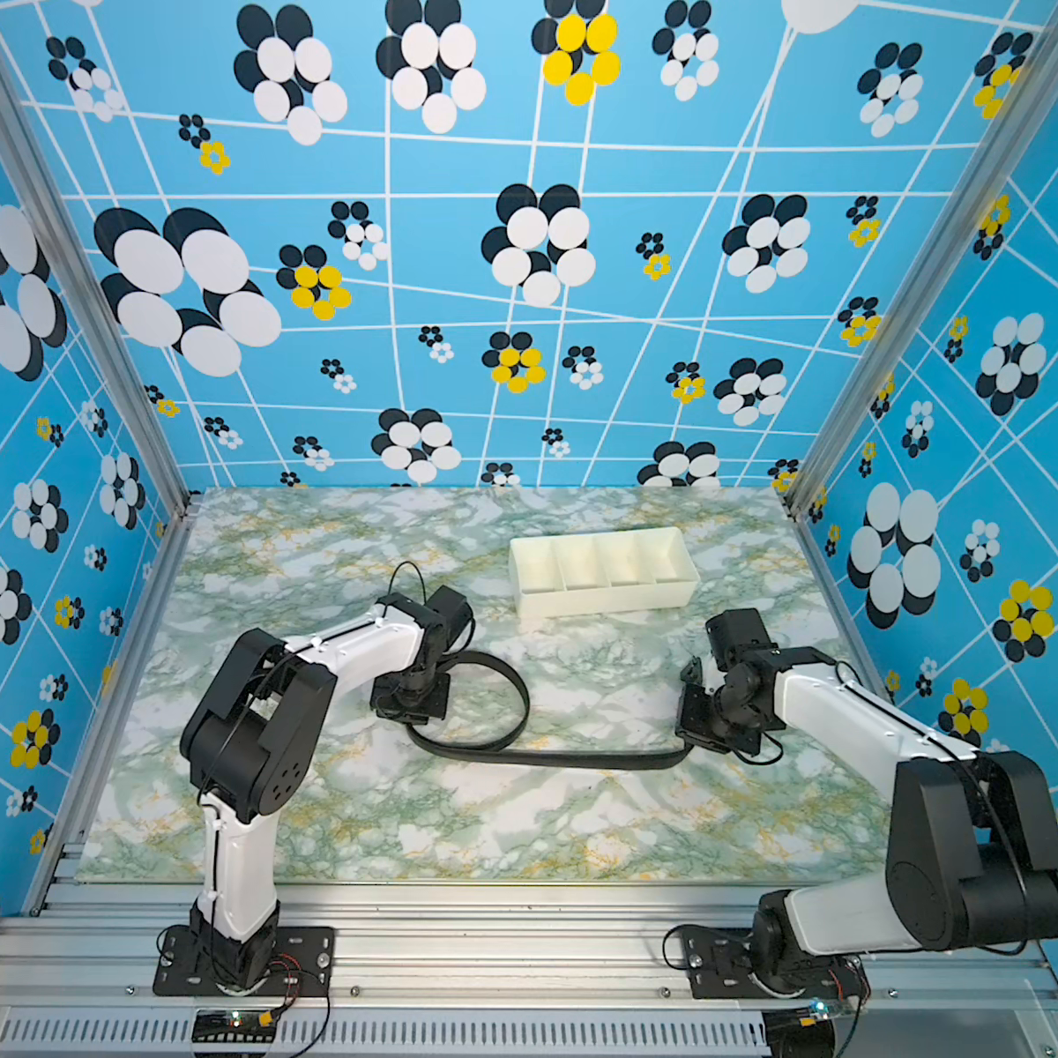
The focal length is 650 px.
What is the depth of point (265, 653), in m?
0.538
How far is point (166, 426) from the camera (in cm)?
114.3
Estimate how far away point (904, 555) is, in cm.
98.9
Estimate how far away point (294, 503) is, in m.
1.236
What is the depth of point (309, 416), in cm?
113.3
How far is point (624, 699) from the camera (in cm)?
97.0
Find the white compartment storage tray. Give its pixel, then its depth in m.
(614, 570), 1.119 m
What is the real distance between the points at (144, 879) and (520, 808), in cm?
48.7
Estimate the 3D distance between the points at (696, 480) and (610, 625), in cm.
38.2
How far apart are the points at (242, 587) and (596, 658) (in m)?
0.599
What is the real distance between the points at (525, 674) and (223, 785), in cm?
55.8
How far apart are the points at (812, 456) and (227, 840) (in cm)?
113.6
